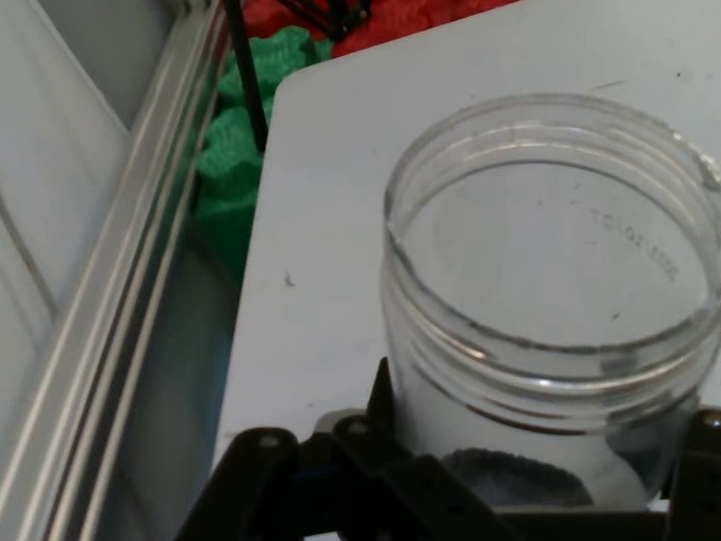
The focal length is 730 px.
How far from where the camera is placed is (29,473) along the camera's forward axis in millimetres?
529

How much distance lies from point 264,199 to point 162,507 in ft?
1.092

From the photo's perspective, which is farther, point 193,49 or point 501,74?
point 193,49

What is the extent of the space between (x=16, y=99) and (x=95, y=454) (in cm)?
33.4

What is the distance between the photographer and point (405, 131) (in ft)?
2.040

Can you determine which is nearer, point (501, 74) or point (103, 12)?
point (501, 74)

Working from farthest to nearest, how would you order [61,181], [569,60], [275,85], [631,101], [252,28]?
[252,28], [275,85], [61,181], [569,60], [631,101]

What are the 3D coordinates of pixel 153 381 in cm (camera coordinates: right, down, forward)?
(-21.0, 11.3, 75.5)

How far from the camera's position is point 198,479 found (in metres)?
0.810

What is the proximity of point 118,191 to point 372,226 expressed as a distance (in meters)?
0.314

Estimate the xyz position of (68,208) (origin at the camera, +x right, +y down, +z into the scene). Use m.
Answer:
(-0.276, -0.059, 0.705)

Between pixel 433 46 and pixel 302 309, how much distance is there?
1.037 feet

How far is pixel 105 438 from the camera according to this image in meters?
0.568

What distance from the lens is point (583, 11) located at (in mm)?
649

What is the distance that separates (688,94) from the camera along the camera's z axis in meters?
0.532

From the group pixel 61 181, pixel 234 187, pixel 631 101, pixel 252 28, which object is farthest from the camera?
pixel 252 28

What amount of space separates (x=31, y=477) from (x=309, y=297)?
0.760ft

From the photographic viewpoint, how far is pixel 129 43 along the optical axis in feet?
2.891

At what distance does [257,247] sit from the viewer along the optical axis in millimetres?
586

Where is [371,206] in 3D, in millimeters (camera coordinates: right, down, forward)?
(9, -51, 574)

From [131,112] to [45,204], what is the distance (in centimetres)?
21.3

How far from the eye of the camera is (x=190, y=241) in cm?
86.0

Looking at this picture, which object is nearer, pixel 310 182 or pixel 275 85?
pixel 310 182
